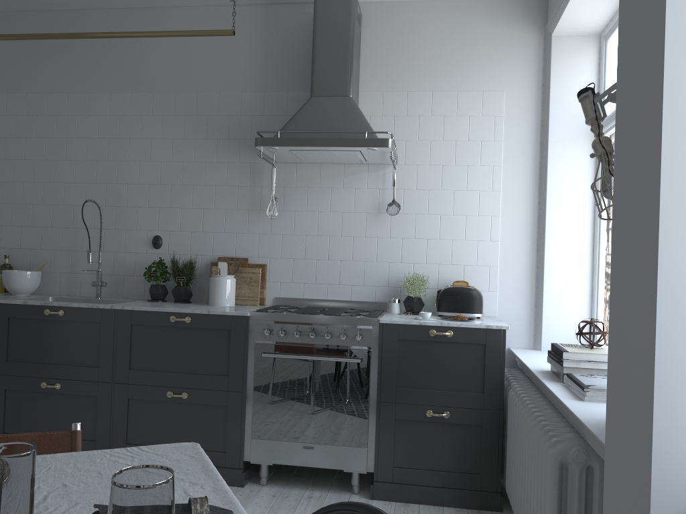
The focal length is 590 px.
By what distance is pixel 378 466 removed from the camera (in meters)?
3.40

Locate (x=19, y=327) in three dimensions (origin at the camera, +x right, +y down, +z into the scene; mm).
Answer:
(-2052, 448, 3763)

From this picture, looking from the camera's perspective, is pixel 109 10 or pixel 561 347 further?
pixel 109 10

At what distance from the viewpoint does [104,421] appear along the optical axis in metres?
3.65

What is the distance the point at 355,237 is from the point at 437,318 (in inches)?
32.5

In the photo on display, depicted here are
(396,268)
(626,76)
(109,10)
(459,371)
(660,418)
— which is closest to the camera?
(660,418)

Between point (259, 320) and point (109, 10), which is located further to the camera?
point (109, 10)

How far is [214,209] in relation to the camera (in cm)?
423

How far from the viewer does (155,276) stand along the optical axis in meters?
4.09

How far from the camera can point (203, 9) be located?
14.0ft

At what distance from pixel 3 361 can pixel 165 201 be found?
57.6 inches

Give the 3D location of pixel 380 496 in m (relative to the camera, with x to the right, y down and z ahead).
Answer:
(0.22, 1.37, 3.39)

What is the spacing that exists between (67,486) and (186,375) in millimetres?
2350

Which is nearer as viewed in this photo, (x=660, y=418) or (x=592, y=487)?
(x=660, y=418)

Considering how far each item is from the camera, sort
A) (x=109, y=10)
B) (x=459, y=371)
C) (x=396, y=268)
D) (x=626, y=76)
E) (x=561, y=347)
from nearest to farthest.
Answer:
1. (x=626, y=76)
2. (x=561, y=347)
3. (x=459, y=371)
4. (x=396, y=268)
5. (x=109, y=10)

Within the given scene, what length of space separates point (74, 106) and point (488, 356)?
3.43 meters

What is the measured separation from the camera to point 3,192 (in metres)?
4.47

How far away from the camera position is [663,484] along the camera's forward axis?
133cm

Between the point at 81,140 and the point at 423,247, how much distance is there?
103 inches

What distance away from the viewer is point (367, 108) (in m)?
4.08

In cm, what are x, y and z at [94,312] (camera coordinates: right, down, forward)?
(-154, 34, 368)

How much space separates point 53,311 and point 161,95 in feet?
5.56

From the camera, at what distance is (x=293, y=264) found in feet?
13.6
